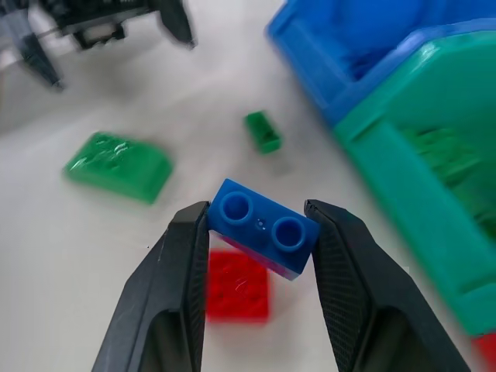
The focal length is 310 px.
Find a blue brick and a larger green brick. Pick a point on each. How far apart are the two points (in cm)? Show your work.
Blue brick: at (280, 236), depth ~ 8.9 cm
Larger green brick: at (122, 166), depth ~ 18.3 cm
Offset in the image plane ~ 8.7 cm
Depth offset = 18.3 - 8.9 = 9.4 cm
Total distance = sqrt(offset in the image plane**2 + depth offset**2) = sqrt(8.7**2 + 9.4**2) = 12.8 cm
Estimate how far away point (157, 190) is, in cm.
19.3
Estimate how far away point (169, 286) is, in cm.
6.2
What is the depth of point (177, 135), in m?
0.232
